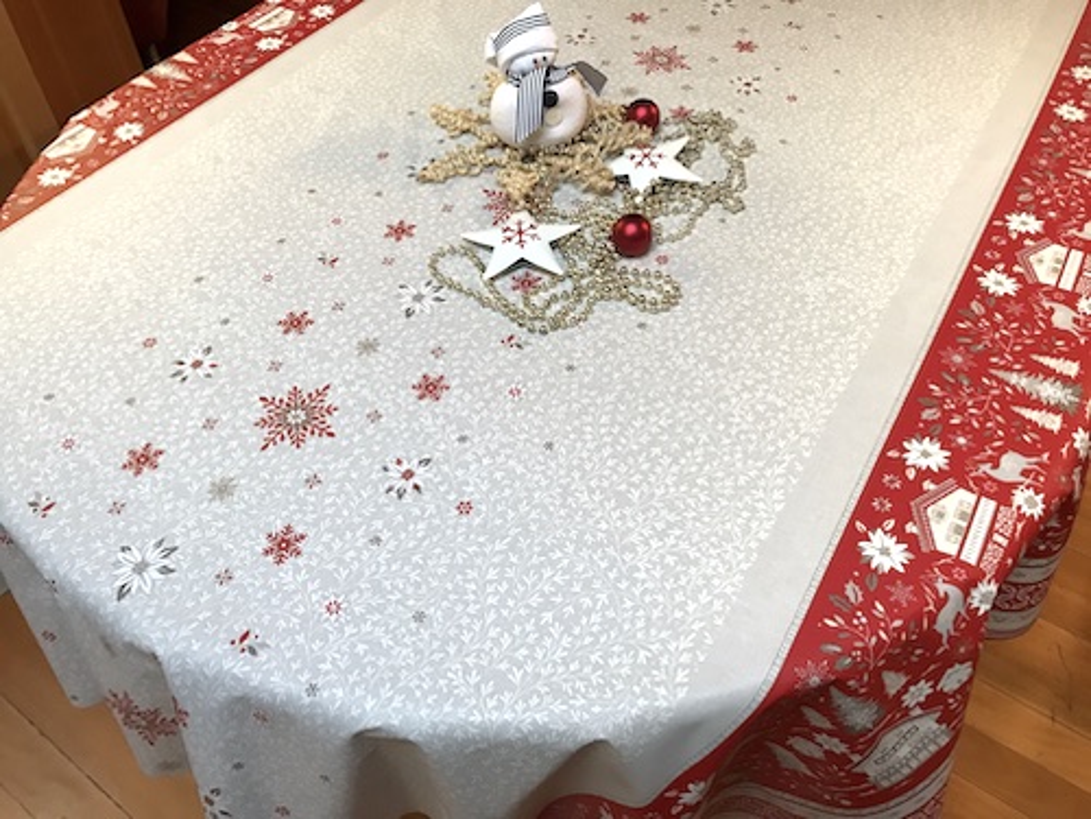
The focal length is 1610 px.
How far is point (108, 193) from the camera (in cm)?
149.0
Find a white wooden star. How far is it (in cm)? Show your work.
Position in the image: (520, 243)
Edge pixels: (465, 239), (579, 228)
Size in the image = √((579 - 465)² + (239 - 228)²) = 115 px
Real size ≈ 10.0 cm
Distance = focal length × real size / size in the image = 1610 × 10.0 / 115 = 140.0 cm
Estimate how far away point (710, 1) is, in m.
1.693
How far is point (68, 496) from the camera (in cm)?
125.0
